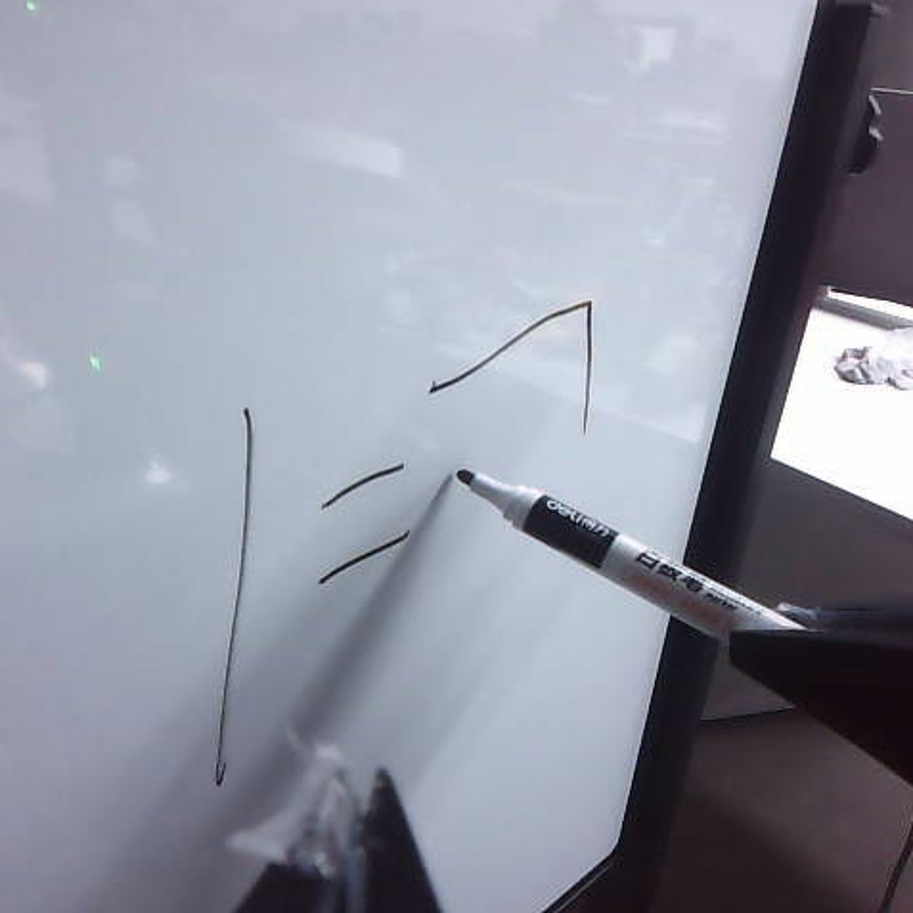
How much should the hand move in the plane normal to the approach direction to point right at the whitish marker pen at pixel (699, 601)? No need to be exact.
8 cm right, 8 cm down
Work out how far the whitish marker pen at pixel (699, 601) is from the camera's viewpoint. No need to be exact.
26 cm
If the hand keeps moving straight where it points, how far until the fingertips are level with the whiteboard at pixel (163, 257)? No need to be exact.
13 cm
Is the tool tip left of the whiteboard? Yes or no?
no
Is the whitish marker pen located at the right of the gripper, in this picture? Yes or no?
yes
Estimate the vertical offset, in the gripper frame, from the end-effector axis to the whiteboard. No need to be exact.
2 cm up
